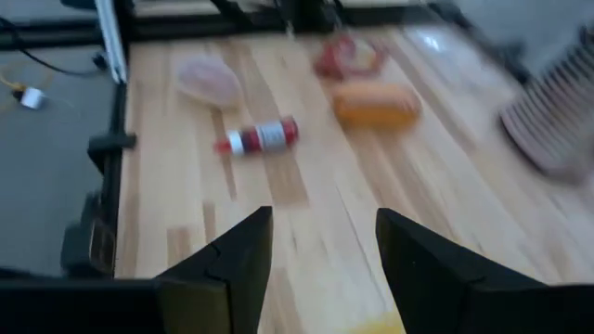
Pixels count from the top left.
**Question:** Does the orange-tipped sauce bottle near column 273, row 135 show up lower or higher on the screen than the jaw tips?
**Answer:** Higher

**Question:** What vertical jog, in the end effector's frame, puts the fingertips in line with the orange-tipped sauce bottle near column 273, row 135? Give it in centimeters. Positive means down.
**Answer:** 4.8

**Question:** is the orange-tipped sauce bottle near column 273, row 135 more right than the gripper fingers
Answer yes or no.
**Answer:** No

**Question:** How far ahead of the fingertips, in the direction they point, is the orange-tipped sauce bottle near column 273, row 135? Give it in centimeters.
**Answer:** 31.2

